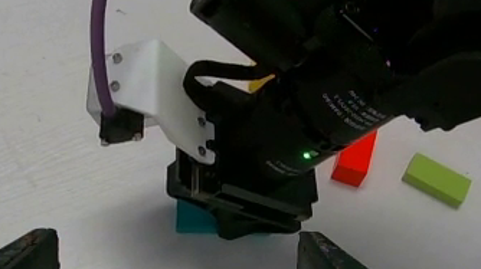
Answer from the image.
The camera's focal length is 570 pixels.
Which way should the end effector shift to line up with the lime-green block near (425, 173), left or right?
right

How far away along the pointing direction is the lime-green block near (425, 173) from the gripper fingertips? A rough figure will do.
9 inches

